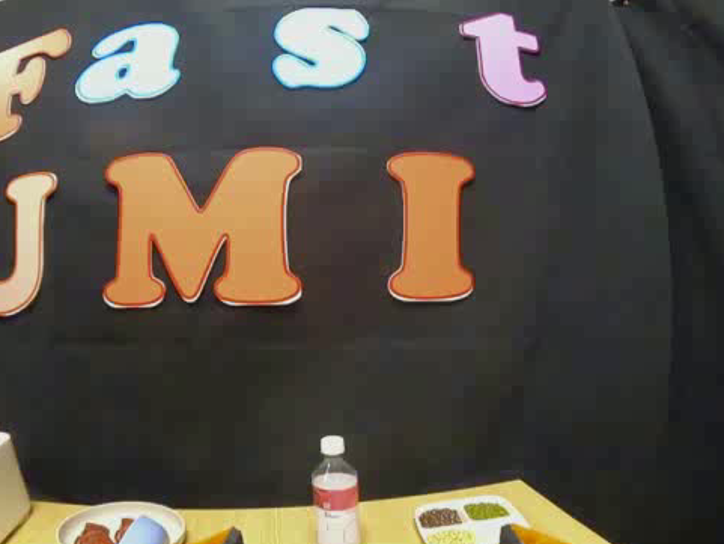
What's the camera's distance to pixel x=619, y=214? Answer in centimeters. Answer in JSON. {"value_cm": 86.1}
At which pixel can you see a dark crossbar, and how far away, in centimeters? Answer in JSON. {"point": null, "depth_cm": null}
How far is pixel x=583, y=104 from me, looking through this camera? Answer in centimeters. Answer in JSON. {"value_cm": 90.3}
Find the distance between the small white tray near x=467, y=523 and the camera. Answer in centimeters. Answer in JSON. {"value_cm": 56.0}
